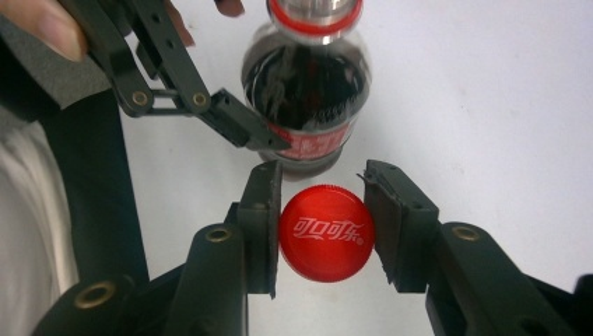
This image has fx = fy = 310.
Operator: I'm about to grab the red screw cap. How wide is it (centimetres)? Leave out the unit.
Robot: 2.5
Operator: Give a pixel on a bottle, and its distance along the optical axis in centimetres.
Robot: 304,77, 11.9 centimeters
